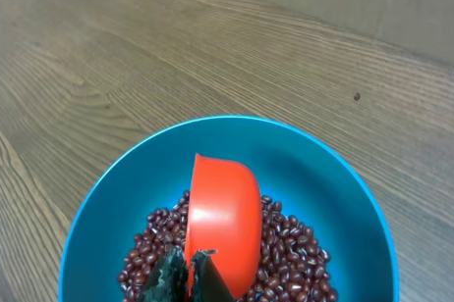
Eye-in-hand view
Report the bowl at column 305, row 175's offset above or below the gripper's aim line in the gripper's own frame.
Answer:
23 mm down
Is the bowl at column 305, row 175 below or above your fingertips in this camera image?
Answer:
above
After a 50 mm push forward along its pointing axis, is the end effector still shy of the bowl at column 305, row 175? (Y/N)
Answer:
Y
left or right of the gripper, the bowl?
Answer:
right
